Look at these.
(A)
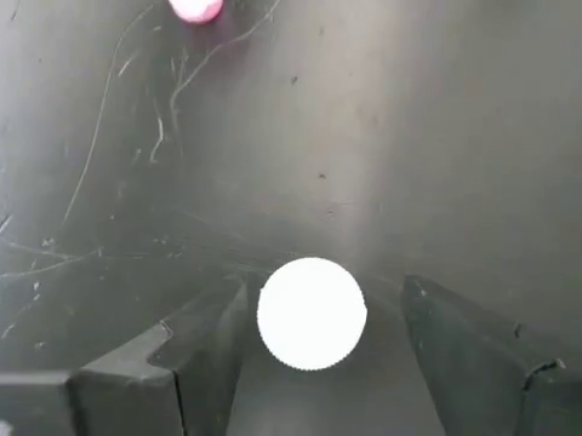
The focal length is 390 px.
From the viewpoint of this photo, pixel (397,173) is 16.0 cm away.
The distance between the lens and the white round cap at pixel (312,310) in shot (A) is 9.2 cm.
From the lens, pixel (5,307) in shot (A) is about 15.3 cm away.
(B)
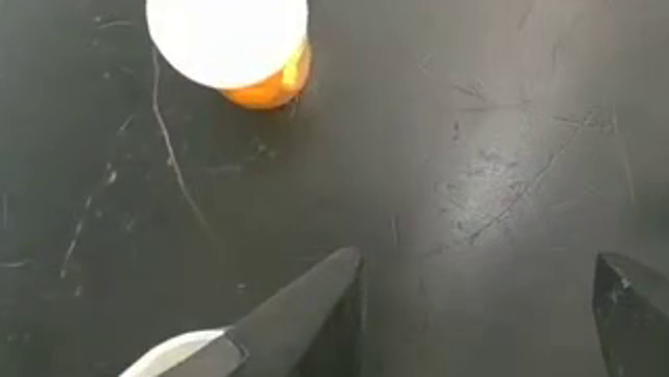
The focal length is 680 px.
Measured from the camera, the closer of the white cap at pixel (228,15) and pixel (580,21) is the white cap at pixel (228,15).
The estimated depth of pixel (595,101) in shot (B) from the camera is 25.0 cm.
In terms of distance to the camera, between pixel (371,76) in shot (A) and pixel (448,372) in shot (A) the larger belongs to pixel (371,76) in shot (A).
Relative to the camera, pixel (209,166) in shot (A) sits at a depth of 16.0 cm.
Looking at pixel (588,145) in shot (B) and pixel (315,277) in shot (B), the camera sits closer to pixel (315,277) in shot (B).
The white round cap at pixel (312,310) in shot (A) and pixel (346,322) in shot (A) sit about 0.9 cm from each other.
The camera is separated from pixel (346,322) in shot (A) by 9.4 cm.
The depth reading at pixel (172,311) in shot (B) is 25.4 cm.
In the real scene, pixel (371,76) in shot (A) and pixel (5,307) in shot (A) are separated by 17.5 cm, point to point.
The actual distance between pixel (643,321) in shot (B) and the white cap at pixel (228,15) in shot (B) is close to 13.6 cm.
